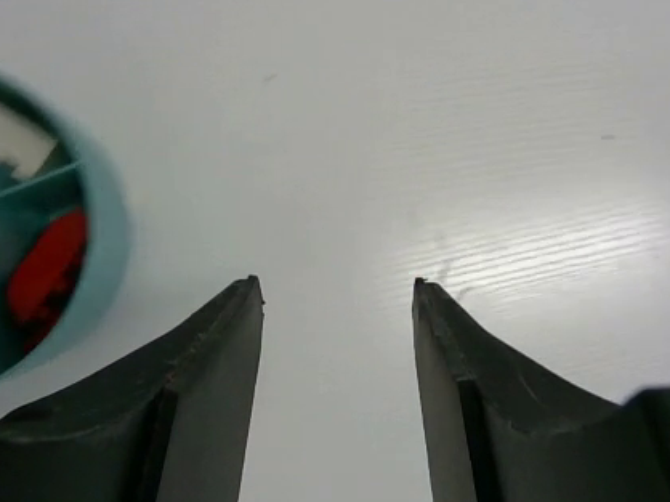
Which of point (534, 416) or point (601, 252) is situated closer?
point (534, 416)

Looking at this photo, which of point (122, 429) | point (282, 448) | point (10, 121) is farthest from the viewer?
point (282, 448)

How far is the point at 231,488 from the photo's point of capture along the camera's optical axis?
0.126m

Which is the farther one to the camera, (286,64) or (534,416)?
(286,64)

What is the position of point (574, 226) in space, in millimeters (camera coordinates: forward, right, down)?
(385, 150, -15)

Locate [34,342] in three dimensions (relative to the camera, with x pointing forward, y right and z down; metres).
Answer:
(0.314, -0.146, 0.044)

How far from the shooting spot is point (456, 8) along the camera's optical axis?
1.274ft

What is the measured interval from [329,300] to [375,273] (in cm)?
3.2

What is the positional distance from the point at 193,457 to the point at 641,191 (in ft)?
1.216

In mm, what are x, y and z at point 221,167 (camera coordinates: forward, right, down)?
(375, -67, -50)

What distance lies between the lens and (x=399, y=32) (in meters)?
0.385

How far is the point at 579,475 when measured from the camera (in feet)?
0.154

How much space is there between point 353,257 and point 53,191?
6.54 inches

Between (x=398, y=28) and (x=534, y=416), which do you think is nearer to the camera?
(x=534, y=416)

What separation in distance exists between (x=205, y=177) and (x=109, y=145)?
0.194 ft

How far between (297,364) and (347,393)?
0.110 ft

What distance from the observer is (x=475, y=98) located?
15.19 inches

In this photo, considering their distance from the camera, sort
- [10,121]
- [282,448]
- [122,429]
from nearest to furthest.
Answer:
[122,429]
[10,121]
[282,448]

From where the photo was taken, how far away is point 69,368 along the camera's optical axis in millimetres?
365

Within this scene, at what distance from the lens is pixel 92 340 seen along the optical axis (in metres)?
0.366

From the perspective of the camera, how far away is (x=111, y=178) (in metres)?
0.329

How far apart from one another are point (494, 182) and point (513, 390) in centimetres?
31.7

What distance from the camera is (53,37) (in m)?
0.373
